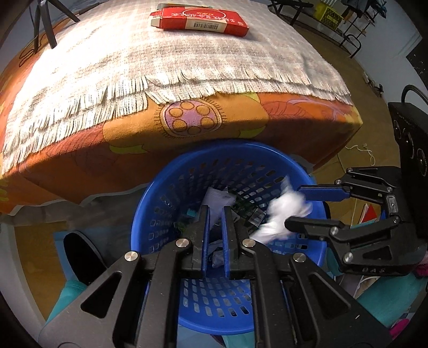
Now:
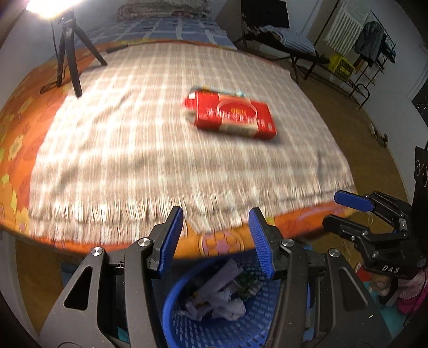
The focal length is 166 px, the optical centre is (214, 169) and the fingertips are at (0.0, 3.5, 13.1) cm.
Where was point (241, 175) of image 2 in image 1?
[211, 56]
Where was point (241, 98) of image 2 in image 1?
[209, 8]
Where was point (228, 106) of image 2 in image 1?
[194, 11]
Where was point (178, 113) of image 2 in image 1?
[145, 26]
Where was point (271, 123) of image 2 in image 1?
[243, 22]
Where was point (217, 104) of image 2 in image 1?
[183, 11]
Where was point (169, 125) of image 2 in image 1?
[135, 33]
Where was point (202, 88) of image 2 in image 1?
[167, 4]
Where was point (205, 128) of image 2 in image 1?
[171, 30]
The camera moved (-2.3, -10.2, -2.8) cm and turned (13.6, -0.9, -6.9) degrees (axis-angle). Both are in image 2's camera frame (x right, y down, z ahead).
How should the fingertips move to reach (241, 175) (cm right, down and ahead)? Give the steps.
In image 1: (211, 56)
Lens distortion: too large to triangulate
Depth by eye ≈ 22.3 cm
Right of the camera = (x − centre x) × depth ÷ focal length = (241 − 214) × 22.3 ÷ 166 = 3.6 cm
Down from the camera = (y − centre y) × depth ÷ focal length = (175 − 169) × 22.3 ÷ 166 = 0.8 cm
From the fingertips = (right, down, depth) − fingertips = (3.6, 0.8, 22.3) − (0.0, 3.5, 13.1) = (3.6, -2.7, 9.2) cm
Between the fingers? no
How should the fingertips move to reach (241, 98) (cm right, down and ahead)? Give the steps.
In image 1: (209, 8)
Lens distortion: too large to triangulate
Depth by eye ≈ 26.9 cm
Right of the camera ≈ 4.7 cm
Down from the camera ≈ -12.4 cm
From the fingertips = (right, down, depth) − fingertips = (4.7, -12.4, 26.9) − (0.0, 3.5, 13.1) = (4.7, -15.9, 13.8) cm
Between the fingers? no
